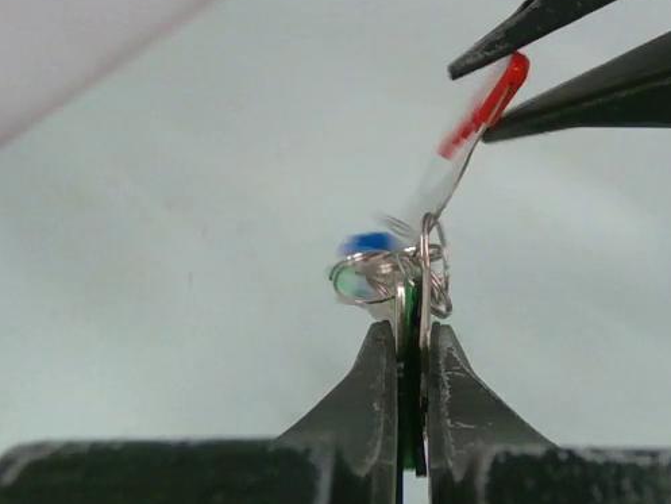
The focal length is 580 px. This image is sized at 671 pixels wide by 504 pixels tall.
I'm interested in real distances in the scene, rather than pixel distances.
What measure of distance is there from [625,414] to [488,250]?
0.176m

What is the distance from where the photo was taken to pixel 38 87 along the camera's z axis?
2.155ft

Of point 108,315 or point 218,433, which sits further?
point 108,315

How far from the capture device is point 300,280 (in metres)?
0.521

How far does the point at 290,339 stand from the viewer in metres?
0.496

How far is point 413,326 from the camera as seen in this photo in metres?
0.131

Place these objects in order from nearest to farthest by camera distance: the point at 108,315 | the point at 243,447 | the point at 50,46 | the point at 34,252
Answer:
1. the point at 243,447
2. the point at 108,315
3. the point at 34,252
4. the point at 50,46

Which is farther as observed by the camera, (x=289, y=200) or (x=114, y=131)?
(x=114, y=131)

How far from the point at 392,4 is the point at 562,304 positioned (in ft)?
1.355

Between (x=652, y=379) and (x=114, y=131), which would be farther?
(x=114, y=131)

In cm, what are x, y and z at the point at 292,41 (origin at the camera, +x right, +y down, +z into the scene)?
(-4.5, -23.7, 67.2)

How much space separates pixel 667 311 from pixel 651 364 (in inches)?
1.97

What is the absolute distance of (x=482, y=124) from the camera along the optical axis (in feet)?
0.638

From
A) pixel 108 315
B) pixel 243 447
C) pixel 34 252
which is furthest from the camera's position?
pixel 34 252

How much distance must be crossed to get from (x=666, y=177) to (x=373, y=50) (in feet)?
1.105

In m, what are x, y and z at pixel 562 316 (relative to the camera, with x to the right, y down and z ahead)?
(0.189, 0.054, 0.462)

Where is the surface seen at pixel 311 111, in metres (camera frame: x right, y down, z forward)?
(-0.022, -0.146, 0.616)

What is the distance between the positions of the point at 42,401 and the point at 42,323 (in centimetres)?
7.2

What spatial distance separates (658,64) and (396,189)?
1.326 ft

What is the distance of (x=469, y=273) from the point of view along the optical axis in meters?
0.496

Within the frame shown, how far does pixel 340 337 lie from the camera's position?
48.9 cm

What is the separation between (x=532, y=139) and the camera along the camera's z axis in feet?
1.814

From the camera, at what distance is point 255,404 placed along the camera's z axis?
0.474 meters
